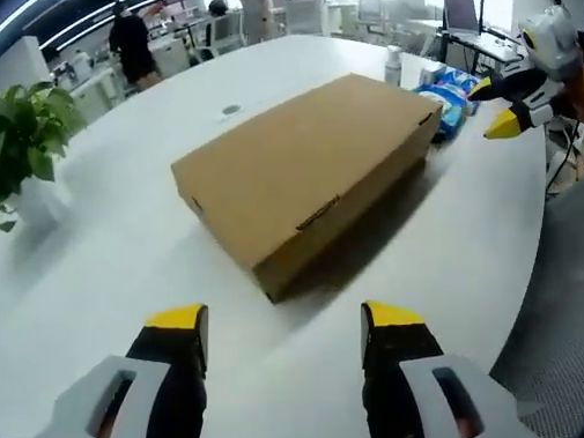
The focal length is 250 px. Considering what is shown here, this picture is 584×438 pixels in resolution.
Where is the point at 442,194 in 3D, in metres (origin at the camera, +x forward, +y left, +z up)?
(0.275, -0.197, 0.028)

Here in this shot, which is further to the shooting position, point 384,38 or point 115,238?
point 384,38

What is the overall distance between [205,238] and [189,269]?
0.04 m

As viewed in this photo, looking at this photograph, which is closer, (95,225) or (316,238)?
(316,238)

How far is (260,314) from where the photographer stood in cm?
21.8

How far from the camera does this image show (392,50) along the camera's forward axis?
0.34 metres

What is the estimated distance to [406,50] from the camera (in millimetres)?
1878

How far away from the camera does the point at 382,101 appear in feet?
0.84

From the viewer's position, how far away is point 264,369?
0.18 m

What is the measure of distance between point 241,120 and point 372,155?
0.33 meters

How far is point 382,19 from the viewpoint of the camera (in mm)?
2946

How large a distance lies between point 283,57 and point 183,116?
436 millimetres

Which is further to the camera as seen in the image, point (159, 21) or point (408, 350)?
point (159, 21)

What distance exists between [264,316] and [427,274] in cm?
16.6

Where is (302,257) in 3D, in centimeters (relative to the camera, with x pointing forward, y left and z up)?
(19.7, -0.8, -3.1)

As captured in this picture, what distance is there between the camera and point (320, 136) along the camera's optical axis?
22.4cm

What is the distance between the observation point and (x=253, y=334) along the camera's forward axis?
20.6 cm

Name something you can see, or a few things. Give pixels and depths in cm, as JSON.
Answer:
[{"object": "brown cardboard shoe box", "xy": [305, 168], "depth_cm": 20.0}]
